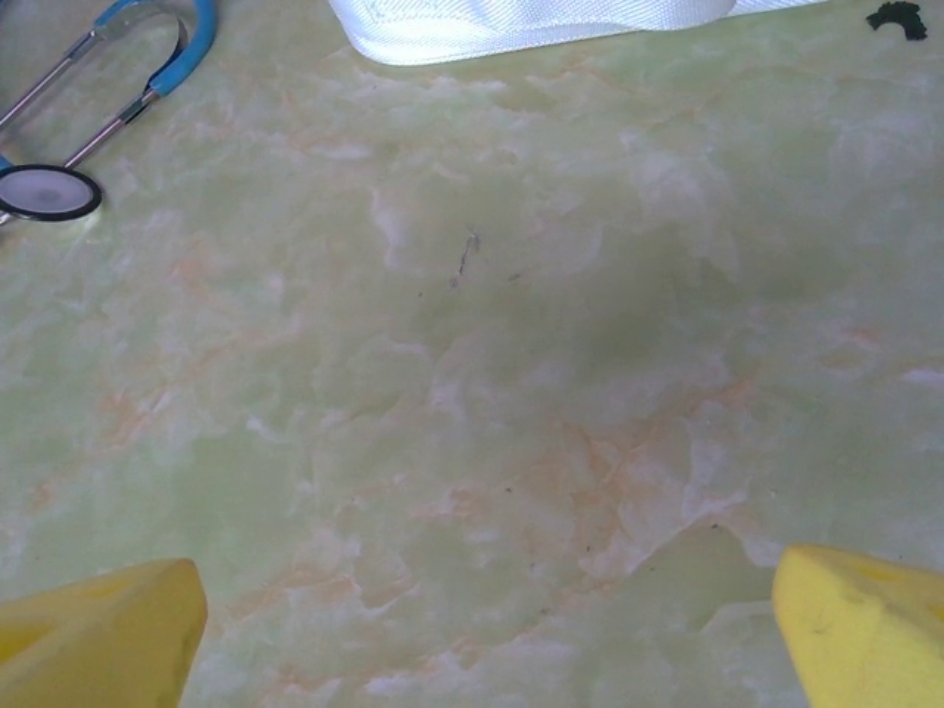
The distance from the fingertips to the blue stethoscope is 30.7 cm.
